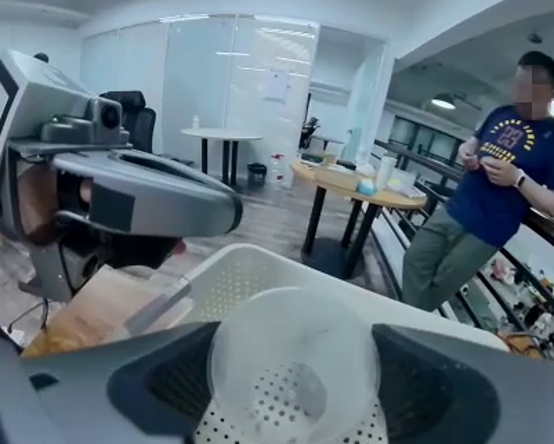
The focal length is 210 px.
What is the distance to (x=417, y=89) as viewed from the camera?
375.6 cm

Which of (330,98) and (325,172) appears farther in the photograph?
(330,98)

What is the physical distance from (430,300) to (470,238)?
382mm

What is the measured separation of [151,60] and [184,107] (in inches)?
32.44

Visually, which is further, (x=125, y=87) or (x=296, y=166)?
(x=125, y=87)

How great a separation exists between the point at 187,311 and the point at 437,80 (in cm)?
602.0

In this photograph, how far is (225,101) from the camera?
265.2cm

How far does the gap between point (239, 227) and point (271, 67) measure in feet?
7.044

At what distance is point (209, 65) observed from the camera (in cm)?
245.3

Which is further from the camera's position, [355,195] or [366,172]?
[366,172]

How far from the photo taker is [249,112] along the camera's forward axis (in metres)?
2.682

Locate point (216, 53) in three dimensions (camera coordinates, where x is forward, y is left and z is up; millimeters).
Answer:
(2367, 873, 2297)

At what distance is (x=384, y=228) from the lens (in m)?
2.105

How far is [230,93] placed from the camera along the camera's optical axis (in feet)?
8.522

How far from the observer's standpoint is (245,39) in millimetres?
2246

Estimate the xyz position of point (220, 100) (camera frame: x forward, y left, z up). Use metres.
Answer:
(2.658, 0.816, 1.699)

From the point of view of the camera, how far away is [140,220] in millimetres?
93
